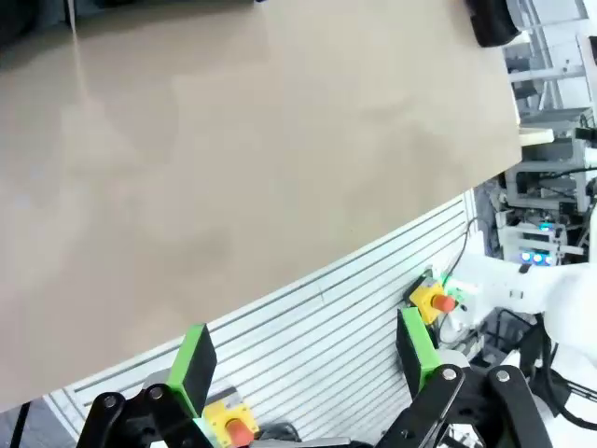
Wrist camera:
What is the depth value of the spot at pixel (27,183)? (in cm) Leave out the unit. 27.7
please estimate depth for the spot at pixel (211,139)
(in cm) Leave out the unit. 35.6
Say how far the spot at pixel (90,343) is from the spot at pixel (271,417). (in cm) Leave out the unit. 42.5
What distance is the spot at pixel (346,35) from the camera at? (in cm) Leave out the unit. 39.7
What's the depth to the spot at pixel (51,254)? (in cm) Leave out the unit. 30.2
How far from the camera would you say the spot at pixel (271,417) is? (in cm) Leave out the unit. 61.9
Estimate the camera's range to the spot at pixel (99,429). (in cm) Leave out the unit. 8.2
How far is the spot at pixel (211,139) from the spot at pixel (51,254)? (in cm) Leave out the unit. 22.3
